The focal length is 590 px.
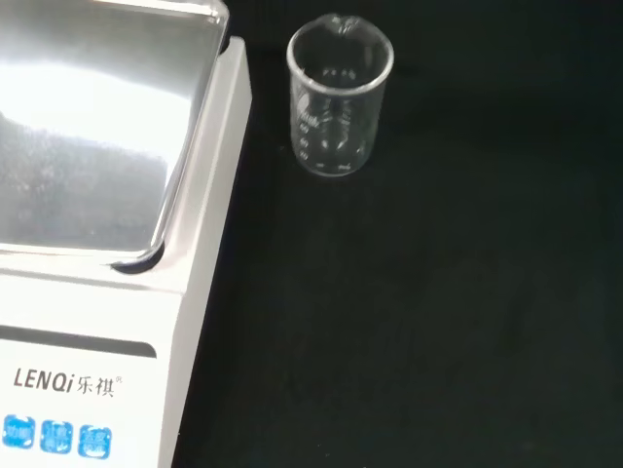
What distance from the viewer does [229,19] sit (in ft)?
1.01

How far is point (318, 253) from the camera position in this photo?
329mm

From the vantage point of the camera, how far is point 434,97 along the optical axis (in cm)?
38.5

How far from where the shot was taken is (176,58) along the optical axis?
296 mm

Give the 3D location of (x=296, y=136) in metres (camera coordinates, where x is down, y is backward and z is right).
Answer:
(-0.057, -0.342, -0.010)

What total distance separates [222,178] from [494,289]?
15.6 centimetres

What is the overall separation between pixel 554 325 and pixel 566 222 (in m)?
0.06

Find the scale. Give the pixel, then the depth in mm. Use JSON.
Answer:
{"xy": [108, 195], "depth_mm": 259}

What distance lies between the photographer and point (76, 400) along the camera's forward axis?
245 millimetres

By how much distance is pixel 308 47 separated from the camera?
0.32 metres

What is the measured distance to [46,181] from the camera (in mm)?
261

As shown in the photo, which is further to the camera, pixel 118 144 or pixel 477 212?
pixel 477 212

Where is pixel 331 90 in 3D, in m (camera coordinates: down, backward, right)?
(-0.071, -0.293, 0.008)

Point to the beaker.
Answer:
(341,96)

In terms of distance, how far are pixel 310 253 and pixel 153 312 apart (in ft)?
0.34

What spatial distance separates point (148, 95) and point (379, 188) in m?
0.14

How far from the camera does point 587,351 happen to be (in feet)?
1.01

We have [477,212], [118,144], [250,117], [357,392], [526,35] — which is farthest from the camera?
[526,35]

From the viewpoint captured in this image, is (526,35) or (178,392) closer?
(178,392)
